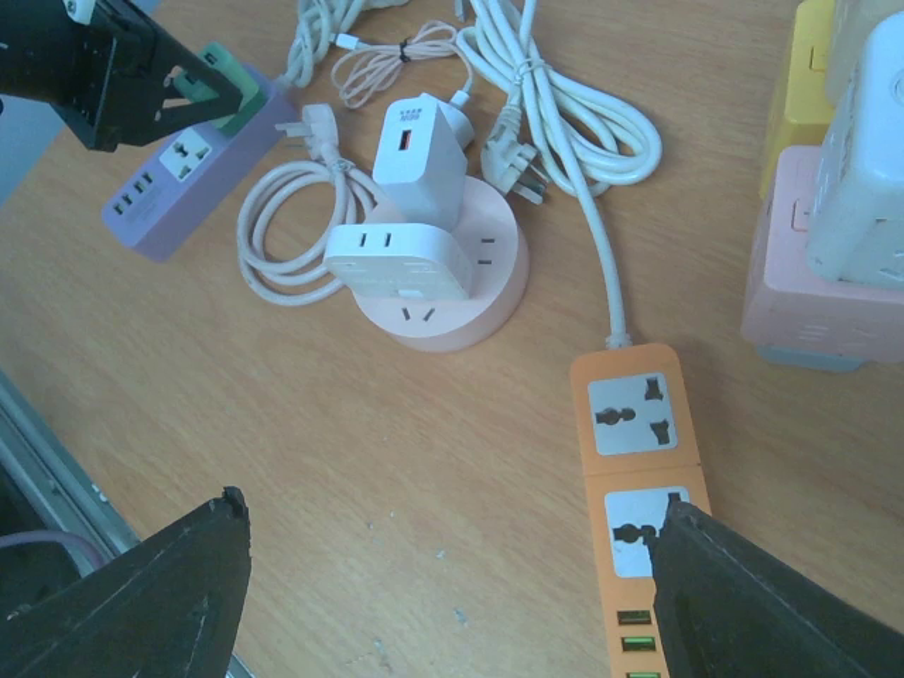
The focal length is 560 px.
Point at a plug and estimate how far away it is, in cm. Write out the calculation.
Location: (510, 165)
Endpoints: (482, 171), (536, 148)
Span in the image = sqrt((536 - 482)**2 + (171 - 148)**2) = 59 px
True span ~ 3.2 cm
Distance = focal length * true span / span in the image = 560 * 3.2 / 59 = 30.4 cm
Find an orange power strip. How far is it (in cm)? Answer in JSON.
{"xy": [636, 427], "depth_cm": 24.1}
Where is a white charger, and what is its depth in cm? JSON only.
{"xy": [855, 246], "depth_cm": 15.5}
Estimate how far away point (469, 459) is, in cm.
29.2
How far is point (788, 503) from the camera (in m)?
0.24
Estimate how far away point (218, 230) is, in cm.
40.9
